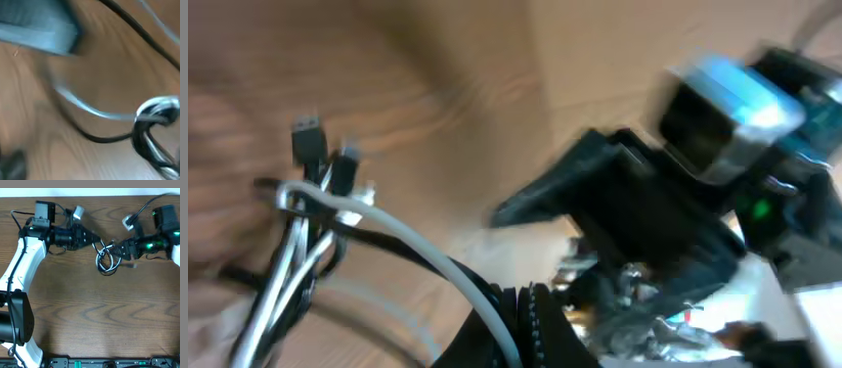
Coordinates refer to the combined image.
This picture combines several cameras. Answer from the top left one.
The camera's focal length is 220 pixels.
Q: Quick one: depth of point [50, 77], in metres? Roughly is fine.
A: The depth of point [50, 77] is 0.51 m.
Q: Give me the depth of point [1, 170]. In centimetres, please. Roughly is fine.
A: From where the picture was taken, point [1, 170] is about 8 cm away.
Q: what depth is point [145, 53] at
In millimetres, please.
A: Relative to the camera, point [145, 53] sits at a depth of 361 mm.
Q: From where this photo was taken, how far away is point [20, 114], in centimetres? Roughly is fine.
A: The z-distance from the camera to point [20, 114] is 54 cm.
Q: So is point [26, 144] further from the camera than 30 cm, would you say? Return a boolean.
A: true
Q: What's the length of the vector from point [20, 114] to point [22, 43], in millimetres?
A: A string stretched from point [20, 114] to point [22, 43] would measure 452 mm.
